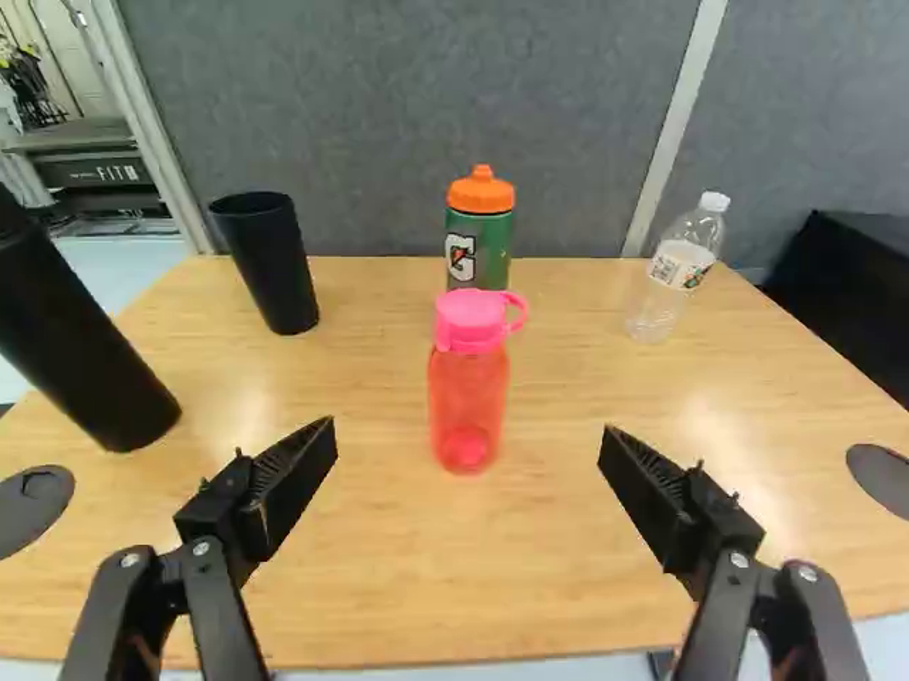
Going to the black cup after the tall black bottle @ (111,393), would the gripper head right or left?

Right

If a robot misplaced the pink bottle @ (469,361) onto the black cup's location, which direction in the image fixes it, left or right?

Right

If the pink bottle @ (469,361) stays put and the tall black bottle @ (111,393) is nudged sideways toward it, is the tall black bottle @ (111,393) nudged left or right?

Right

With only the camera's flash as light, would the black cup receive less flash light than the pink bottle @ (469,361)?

Yes

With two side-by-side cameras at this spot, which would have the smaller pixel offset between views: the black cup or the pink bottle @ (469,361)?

The black cup

